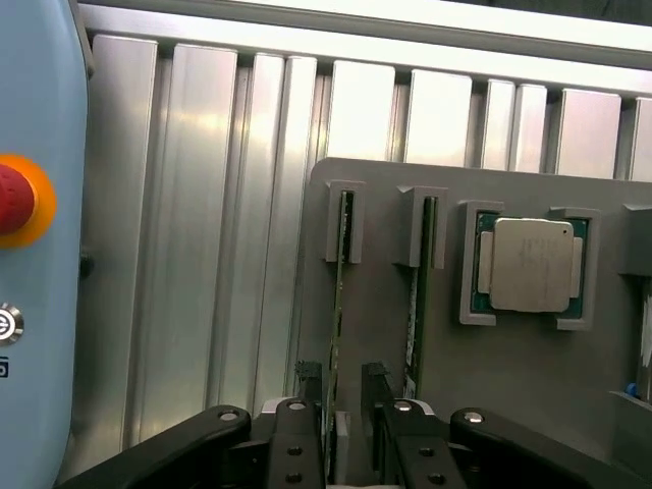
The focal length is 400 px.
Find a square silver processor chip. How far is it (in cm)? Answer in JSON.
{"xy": [533, 249], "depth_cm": 18.4}
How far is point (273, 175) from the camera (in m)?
0.201
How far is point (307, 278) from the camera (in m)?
0.198
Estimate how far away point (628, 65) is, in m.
0.210
